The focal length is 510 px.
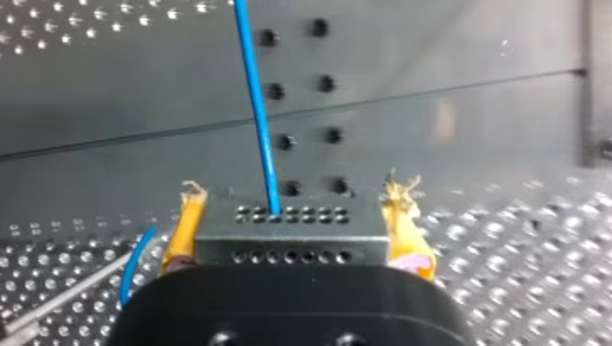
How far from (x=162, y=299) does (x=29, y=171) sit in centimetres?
34.0

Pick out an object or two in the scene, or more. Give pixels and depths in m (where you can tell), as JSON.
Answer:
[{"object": "perforated table", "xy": [456, 34], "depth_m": 0.277}, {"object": "blue cable", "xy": [255, 100]}]

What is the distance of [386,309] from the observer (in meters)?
0.078

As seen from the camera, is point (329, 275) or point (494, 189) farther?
point (494, 189)

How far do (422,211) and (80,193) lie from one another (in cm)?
23.8

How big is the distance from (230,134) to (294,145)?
4.2 cm

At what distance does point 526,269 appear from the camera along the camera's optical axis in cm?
29.6

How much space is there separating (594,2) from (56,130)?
1.106 feet

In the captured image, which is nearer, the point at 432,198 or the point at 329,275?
the point at 329,275

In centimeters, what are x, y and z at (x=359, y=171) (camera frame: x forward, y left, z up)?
(30.4, -3.2, 0.1)

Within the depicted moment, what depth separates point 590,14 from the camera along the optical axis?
26.1cm

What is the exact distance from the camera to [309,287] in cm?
8.3

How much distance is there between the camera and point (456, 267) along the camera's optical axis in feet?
1.000

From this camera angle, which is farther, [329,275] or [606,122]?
[606,122]

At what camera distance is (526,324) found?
0.995 ft

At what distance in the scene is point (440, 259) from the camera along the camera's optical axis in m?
0.303

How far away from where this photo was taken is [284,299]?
0.263 ft

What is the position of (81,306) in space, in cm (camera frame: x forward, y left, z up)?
(38.4, 17.2, -10.2)
